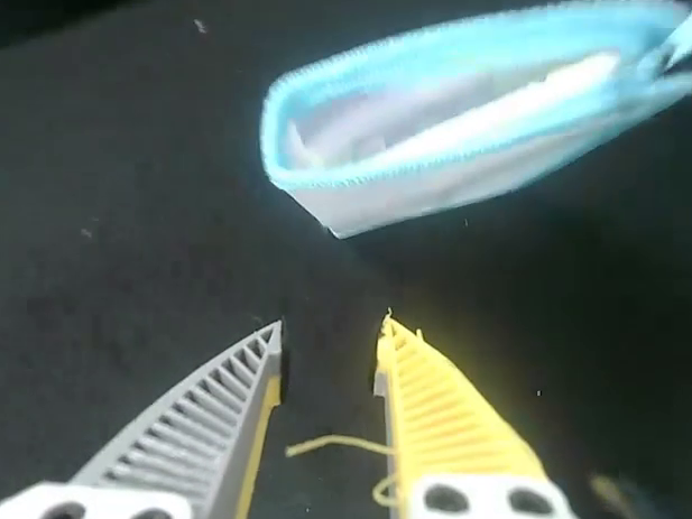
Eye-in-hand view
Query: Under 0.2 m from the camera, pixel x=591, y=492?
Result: No
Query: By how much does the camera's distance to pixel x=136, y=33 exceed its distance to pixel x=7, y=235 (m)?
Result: by 0.081 m
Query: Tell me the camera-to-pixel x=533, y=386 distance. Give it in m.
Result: The camera is 0.343 m from pixel x=533, y=386.
